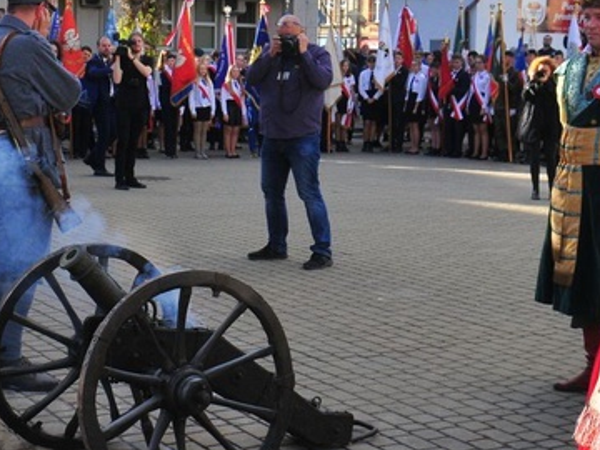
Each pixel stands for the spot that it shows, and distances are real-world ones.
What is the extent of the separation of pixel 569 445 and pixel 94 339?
244cm

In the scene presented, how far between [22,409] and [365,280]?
4.25 metres

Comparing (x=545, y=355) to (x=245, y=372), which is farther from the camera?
(x=545, y=355)

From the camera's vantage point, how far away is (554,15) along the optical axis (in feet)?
96.3

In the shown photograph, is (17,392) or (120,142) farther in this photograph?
(120,142)

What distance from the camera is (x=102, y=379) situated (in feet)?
14.8

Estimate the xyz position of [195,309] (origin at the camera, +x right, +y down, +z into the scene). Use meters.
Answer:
(-0.67, 0.54, 7.76)

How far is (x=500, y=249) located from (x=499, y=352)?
4.04 meters

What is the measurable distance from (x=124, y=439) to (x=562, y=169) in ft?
8.80

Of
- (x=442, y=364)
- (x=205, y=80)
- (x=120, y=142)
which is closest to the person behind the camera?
(x=442, y=364)

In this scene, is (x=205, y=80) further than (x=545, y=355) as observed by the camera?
Yes

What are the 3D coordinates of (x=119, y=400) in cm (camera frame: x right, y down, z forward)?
(-89, 86, 589)

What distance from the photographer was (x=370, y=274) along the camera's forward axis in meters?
9.80

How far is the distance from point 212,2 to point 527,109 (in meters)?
27.4

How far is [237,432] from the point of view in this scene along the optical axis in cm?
553

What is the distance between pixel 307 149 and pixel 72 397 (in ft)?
15.0

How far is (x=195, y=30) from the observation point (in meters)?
37.2

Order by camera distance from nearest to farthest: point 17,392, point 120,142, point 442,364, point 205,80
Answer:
point 17,392 → point 442,364 → point 120,142 → point 205,80

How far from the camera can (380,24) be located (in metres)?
24.4

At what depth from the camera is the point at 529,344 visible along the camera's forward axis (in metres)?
7.56

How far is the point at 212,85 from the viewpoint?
21.6 m

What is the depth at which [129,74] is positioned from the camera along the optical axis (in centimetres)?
1665

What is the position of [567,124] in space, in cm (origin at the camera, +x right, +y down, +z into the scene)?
(138, -52, 633)
